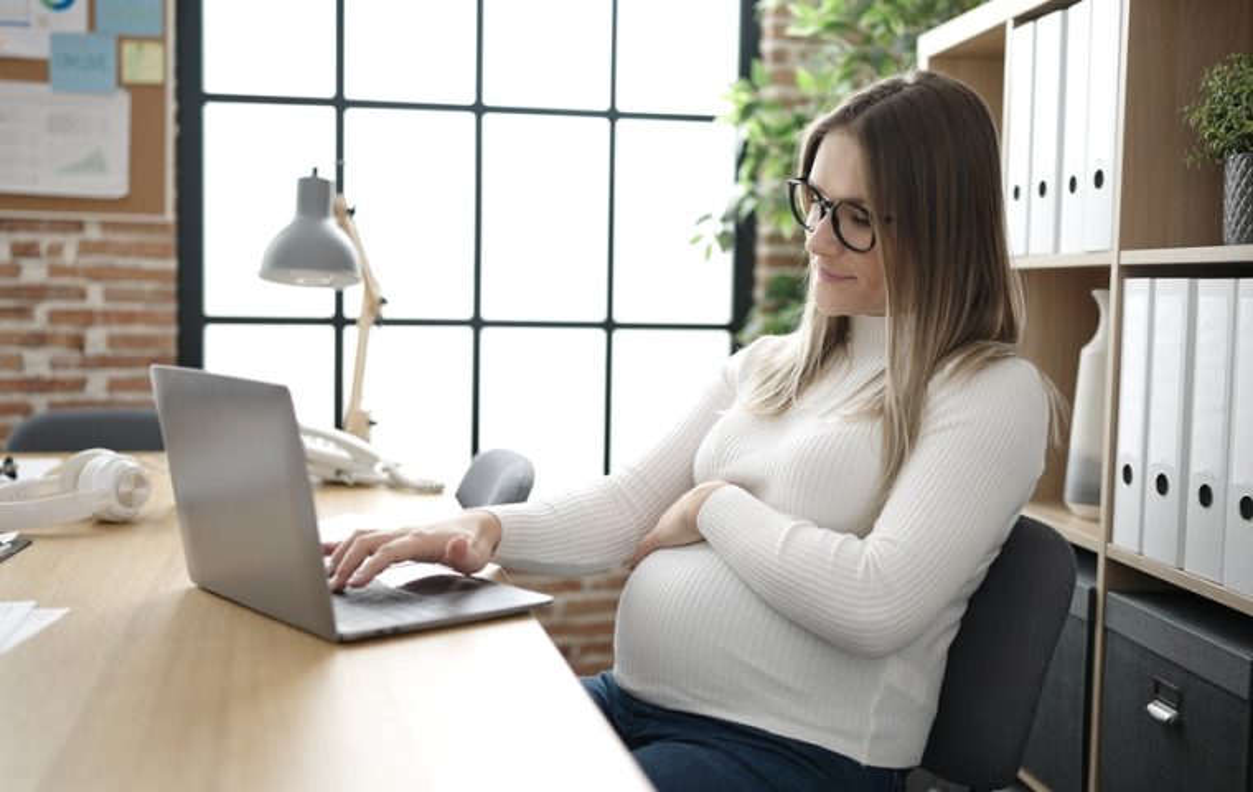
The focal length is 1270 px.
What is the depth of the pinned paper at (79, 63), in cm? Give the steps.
Endpoints: (49, 63), (117, 63)
Real size ≈ 17.4 cm
Size in pixels = 117 − 49 = 68 px
Distance = focal length × real size / size in pixels = 1270 × 17.4 / 68 = 325.0 cm
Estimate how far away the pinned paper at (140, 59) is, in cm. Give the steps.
Endpoints: (119, 62), (166, 62)
Real size ≈ 12.2 cm
Size in pixels = 166 − 119 = 47 px
Distance = focal length × real size / size in pixels = 1270 × 12.2 / 47 = 329.7 cm
